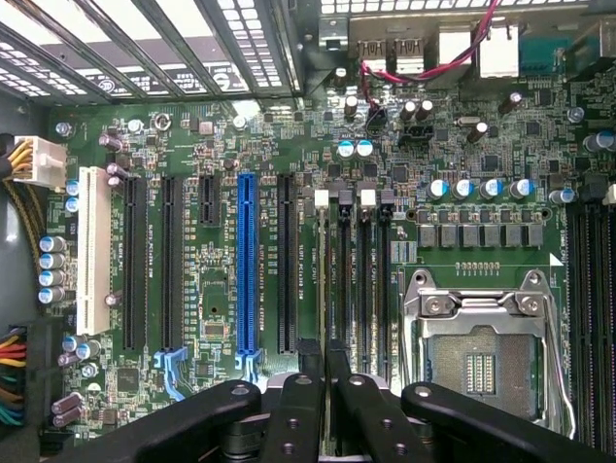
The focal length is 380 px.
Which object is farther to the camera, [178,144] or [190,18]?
[178,144]

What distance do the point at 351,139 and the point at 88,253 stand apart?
14.8cm

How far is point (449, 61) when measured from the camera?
0.170 metres

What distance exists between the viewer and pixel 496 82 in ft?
0.572

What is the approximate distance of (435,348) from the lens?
0.189 meters

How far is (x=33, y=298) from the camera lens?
20.4 cm

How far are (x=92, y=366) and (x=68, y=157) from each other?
11.5 centimetres

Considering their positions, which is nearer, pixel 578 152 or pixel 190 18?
pixel 190 18

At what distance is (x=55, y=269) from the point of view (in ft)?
0.671

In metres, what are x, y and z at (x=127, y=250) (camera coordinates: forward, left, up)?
(0.203, 0.096, -0.010)

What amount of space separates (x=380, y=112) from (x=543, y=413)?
0.167 metres

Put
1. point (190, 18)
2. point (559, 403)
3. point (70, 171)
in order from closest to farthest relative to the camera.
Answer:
point (190, 18), point (559, 403), point (70, 171)

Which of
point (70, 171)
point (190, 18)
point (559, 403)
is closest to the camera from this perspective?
point (190, 18)

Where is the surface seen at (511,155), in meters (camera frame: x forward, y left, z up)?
(0.194, -0.104, 0.039)

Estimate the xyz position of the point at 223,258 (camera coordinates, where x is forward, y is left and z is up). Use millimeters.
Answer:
(202, 44, -14)

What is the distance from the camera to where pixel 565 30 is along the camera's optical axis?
0.576ft

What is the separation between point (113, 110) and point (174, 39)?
0.084 meters

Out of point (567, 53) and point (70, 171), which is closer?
point (567, 53)

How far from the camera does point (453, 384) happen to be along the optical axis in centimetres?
18.8

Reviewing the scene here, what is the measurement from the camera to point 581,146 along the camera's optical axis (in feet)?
0.631

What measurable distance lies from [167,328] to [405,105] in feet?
0.546

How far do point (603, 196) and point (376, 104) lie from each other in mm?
113

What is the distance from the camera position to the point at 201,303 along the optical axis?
0.202 meters
